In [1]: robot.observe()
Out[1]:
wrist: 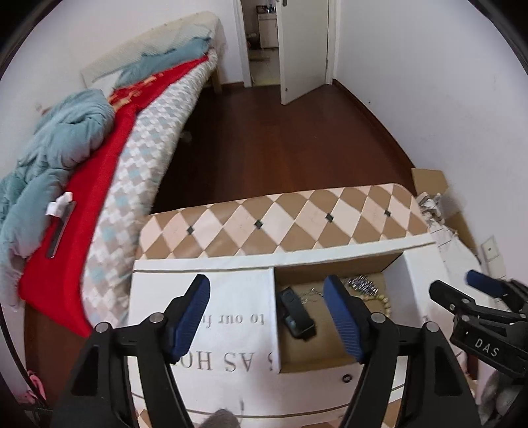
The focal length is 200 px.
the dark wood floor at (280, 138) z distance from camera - 1.196 metres
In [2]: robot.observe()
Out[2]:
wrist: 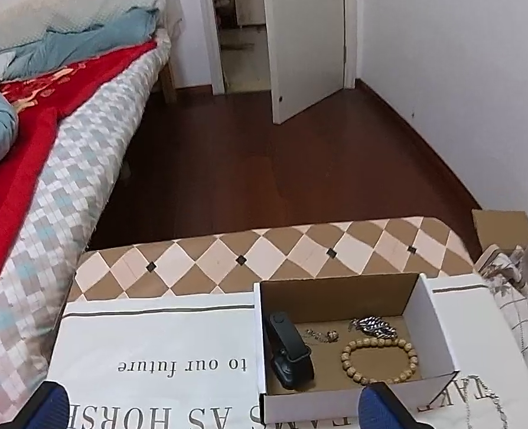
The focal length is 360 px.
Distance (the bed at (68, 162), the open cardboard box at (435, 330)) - 0.725 metres
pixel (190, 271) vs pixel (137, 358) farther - Pixel (190, 271)
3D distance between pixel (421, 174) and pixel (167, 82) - 1.560 metres
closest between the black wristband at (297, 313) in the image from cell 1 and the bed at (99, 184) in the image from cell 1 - The black wristband
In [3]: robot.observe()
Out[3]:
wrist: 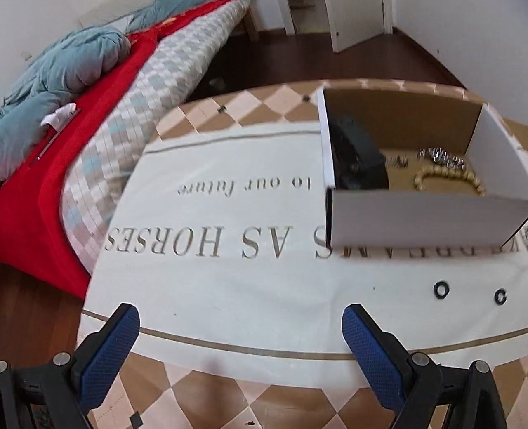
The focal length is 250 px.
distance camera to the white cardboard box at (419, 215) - 0.144 metres
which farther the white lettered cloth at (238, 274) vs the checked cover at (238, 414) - The white lettered cloth
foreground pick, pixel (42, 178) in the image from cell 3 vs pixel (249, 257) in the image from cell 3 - Pixel (249, 257) in the image from cell 3
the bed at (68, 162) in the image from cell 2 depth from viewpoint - 0.687 metres
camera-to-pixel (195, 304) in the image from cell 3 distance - 0.189 metres
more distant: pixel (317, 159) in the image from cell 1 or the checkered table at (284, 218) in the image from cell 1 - Pixel (317, 159) in the image from cell 1
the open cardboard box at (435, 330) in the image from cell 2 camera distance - 0.316 metres
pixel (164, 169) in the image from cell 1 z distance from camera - 0.528 metres
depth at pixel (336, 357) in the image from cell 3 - 0.147 metres
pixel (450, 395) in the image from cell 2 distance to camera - 0.315 metres
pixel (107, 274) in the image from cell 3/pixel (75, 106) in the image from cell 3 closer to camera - Pixel (107, 274) in the image from cell 3
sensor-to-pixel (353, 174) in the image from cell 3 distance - 0.197 metres
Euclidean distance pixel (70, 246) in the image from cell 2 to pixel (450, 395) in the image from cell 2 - 0.583 metres
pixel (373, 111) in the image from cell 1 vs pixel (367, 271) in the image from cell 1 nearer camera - Pixel (367, 271) in the image from cell 1
